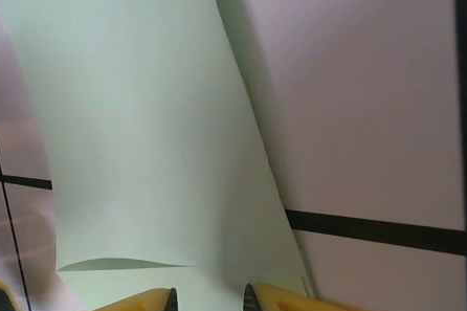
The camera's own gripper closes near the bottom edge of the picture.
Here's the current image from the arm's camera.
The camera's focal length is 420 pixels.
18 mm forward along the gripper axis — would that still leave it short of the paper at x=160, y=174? Yep.
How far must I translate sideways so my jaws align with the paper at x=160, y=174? 1.4 cm left.
